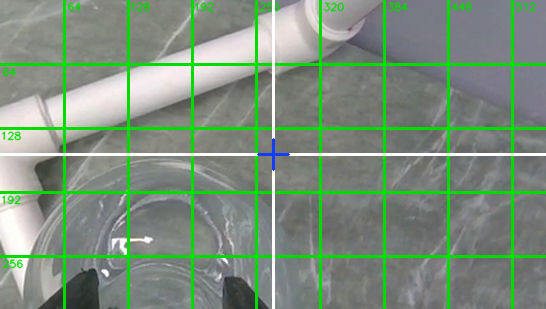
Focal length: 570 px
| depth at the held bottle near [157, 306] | 119 mm |
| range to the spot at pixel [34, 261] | 269 mm |
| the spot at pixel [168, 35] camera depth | 331 mm |
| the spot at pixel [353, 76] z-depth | 363 mm |
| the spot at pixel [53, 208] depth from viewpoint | 298 mm |
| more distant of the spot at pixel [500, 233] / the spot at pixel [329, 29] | The spot at pixel [500, 233] |
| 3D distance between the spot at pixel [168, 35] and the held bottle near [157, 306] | 238 mm |
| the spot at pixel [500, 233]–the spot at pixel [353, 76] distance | 138 mm |
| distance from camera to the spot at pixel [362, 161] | 358 mm |
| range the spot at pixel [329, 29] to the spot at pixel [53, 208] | 175 mm |
